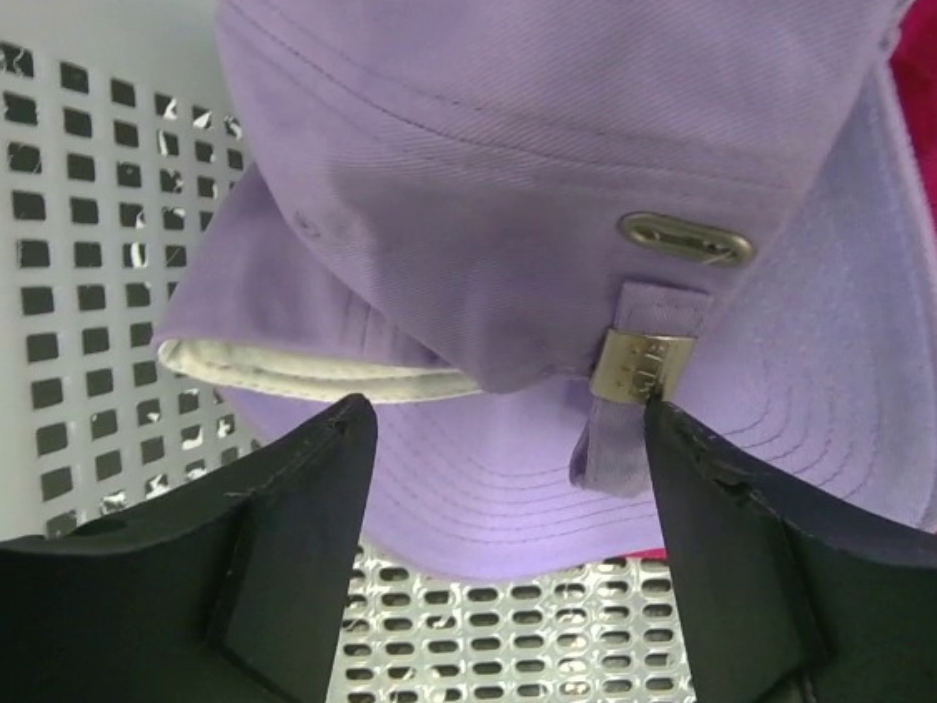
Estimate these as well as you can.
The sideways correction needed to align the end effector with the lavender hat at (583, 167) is 11 millimetres right.
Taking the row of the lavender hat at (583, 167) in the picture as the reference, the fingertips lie below it.
